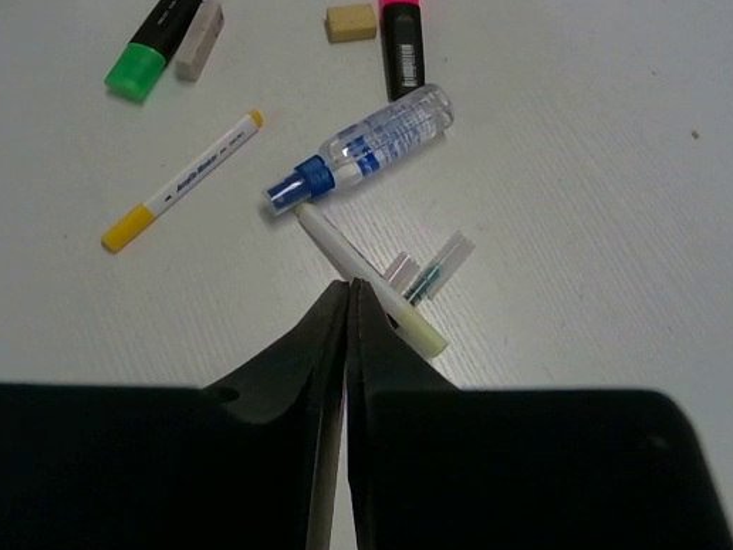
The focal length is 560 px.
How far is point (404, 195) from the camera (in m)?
0.357
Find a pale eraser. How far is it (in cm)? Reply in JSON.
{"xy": [208, 22], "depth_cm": 36.7}
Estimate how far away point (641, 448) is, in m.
0.032
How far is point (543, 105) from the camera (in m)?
0.393
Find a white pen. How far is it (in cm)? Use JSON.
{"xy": [246, 128], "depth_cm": 35.4}
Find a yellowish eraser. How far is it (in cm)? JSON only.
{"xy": [353, 22], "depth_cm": 38.7}
